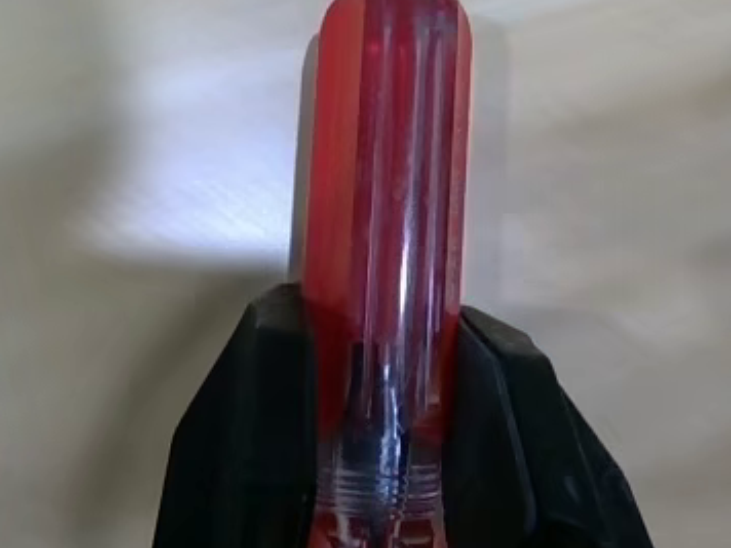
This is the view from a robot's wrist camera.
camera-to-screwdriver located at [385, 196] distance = 0.113 m
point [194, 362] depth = 0.125 m
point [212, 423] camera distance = 0.090 m
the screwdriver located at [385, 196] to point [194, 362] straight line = 0.040 m
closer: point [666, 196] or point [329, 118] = point [329, 118]
